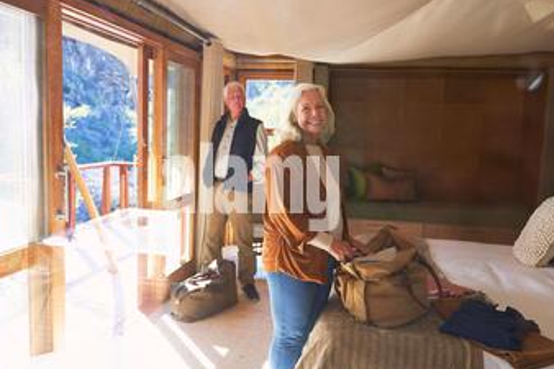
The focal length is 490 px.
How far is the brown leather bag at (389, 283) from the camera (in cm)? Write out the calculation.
Edges: (349, 314), (425, 250)
True span ≈ 29.0 cm
Apparent span = √((425 − 349)² + (314 − 250)²) = 99 px
Distance from the camera = focal length × true span ÷ apparent span = 490 × 29.0 ÷ 99 = 143.5 cm
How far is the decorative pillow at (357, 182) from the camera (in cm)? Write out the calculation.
Edges: (358, 167), (358, 199)
True span ≈ 26.1 cm
Apparent span = 199 − 167 = 32 px
Distance from the camera = focal length × true span ÷ apparent span = 490 × 26.1 ÷ 32 = 399.7 cm
